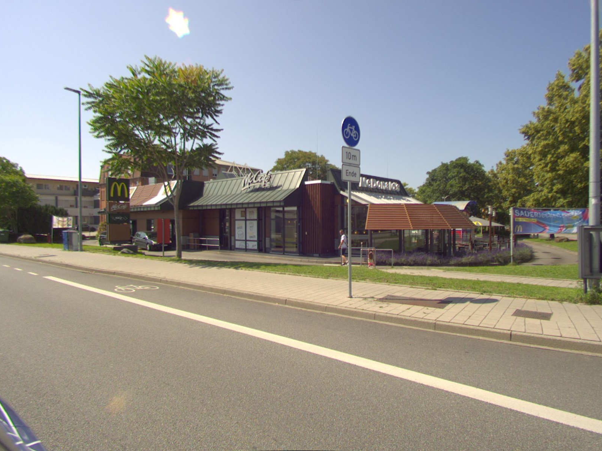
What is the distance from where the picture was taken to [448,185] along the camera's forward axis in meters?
49.4

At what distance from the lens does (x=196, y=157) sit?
55.6ft

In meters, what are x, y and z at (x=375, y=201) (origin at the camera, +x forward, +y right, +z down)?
(23.26, 4.63, -1.47)

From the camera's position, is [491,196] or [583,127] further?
[491,196]

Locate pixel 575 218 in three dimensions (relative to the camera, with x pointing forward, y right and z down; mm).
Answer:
(14909, 10871, -285)

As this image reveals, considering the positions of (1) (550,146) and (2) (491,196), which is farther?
(2) (491,196)

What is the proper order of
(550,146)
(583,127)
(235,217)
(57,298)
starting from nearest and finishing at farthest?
(57,298) < (583,127) < (550,146) < (235,217)

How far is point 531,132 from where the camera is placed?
20769 mm

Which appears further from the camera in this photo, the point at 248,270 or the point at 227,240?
the point at 227,240

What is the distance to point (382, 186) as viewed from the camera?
26.6 meters

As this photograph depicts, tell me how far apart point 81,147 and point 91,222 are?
6529cm

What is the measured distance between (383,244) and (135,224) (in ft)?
75.4

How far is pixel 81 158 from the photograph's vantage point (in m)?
21.8

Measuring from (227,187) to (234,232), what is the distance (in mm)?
3394

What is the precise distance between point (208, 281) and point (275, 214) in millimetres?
15485

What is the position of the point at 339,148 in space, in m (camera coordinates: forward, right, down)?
(6.89, 0.70, -1.38)

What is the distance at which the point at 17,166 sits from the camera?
54.5 meters

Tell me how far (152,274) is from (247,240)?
1487 centimetres

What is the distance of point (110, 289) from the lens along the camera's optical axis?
9.46 m

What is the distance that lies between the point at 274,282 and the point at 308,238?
13759 millimetres

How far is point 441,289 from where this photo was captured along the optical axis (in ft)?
26.0

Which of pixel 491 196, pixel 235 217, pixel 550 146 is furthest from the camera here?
pixel 491 196

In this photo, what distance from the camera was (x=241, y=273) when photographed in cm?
1129
